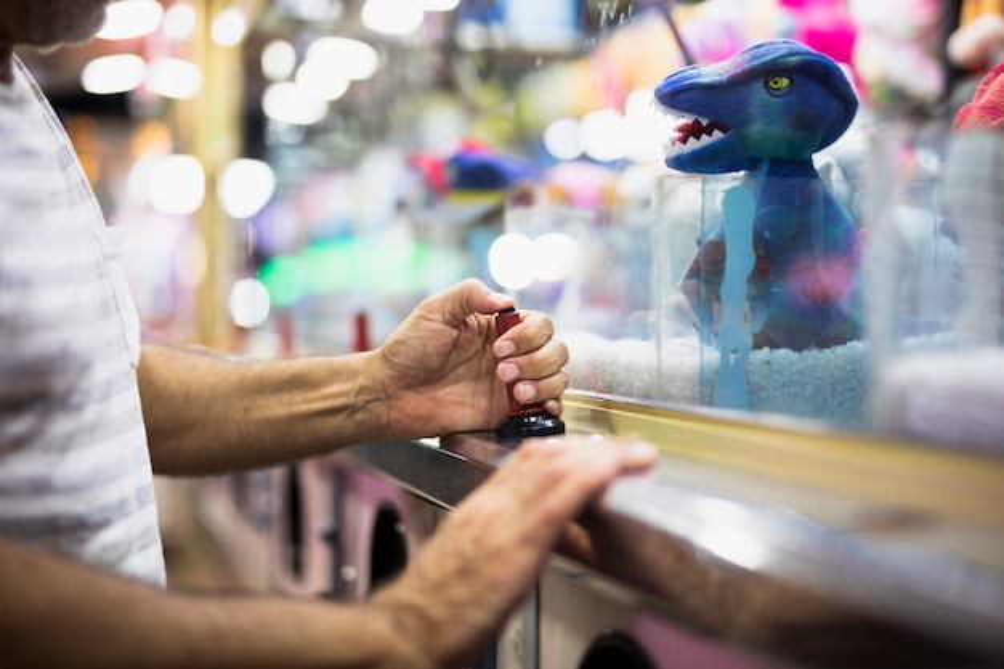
1. The red joystick at <518, 411> — how long is it?
0.097 m.
2. Find the distance between the blue dinosaur plush toy and the camera.
1.111 m.
